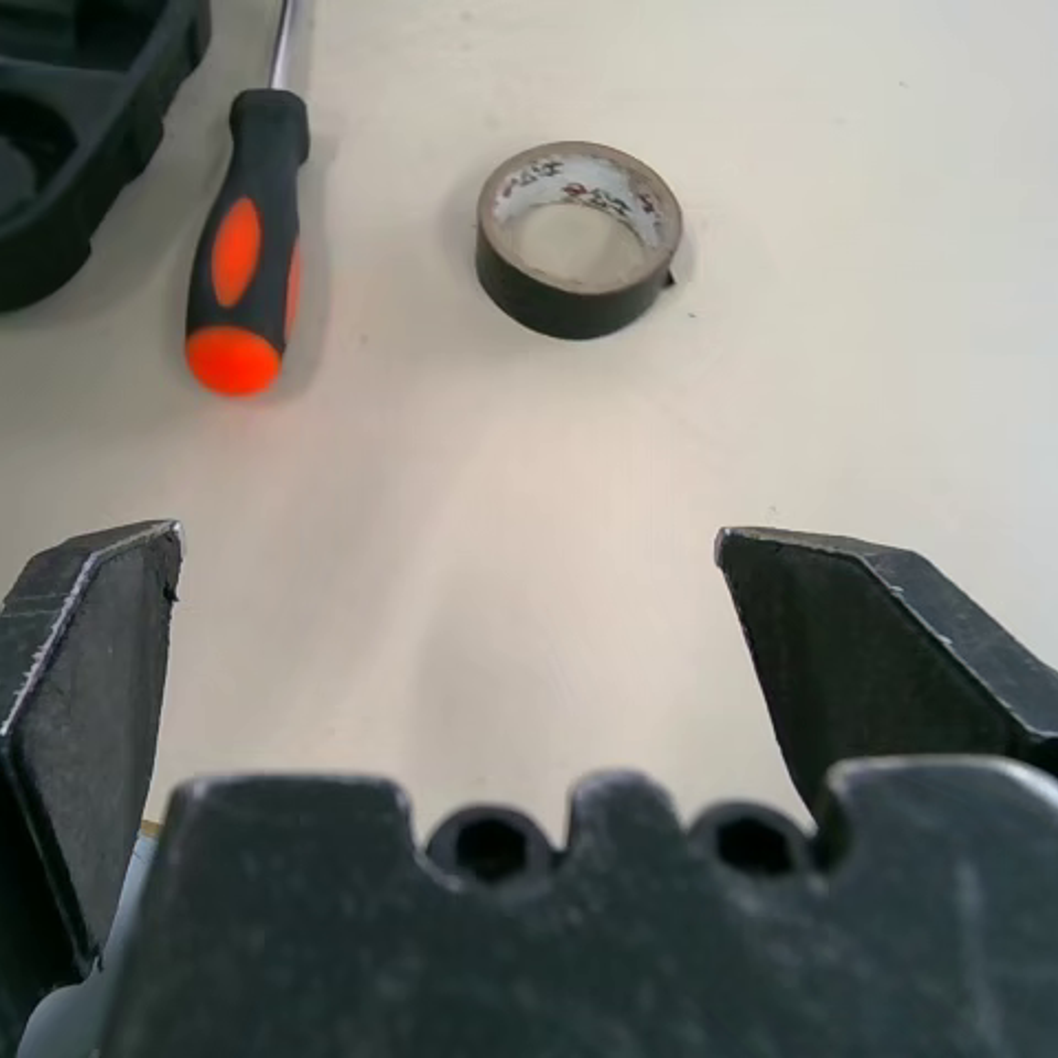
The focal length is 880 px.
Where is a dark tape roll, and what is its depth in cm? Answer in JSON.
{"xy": [585, 175], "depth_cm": 24.2}
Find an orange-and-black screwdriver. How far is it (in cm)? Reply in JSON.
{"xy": [241, 309], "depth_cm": 20.8}
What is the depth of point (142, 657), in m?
0.087
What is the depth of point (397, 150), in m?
0.264
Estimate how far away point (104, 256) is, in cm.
24.2
